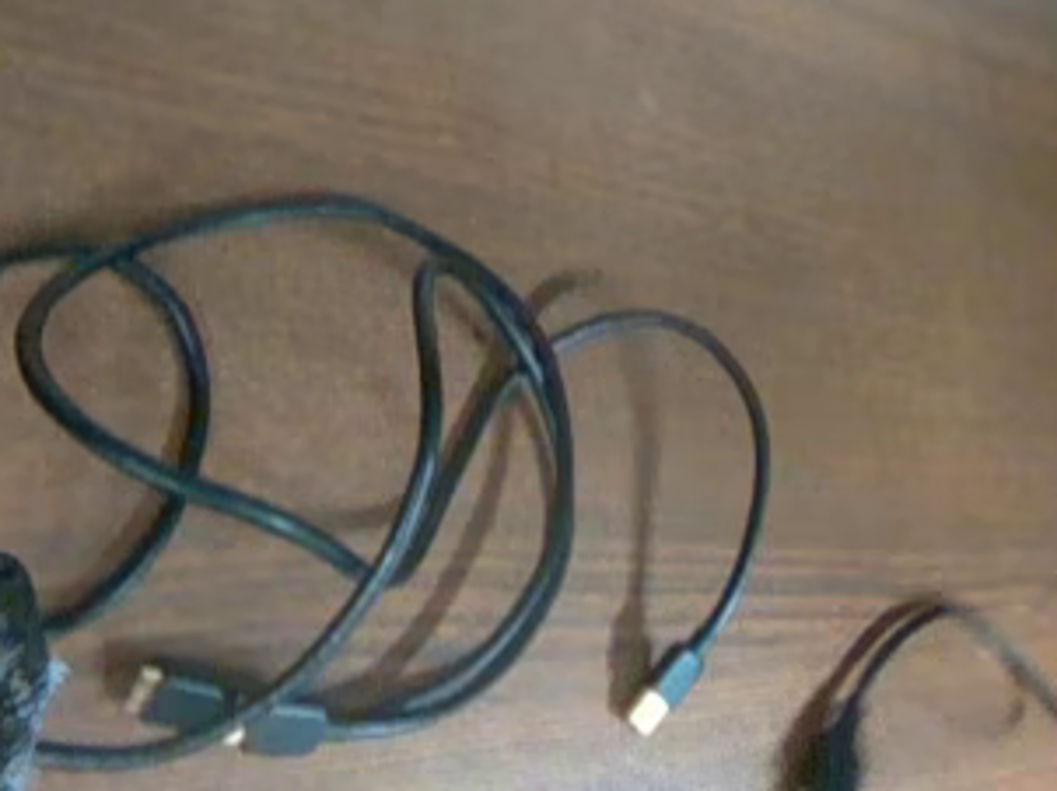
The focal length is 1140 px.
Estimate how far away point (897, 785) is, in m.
0.465
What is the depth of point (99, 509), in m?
0.305
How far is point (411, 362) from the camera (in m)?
0.381
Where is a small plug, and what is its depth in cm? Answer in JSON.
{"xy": [680, 666], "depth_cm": 40.0}
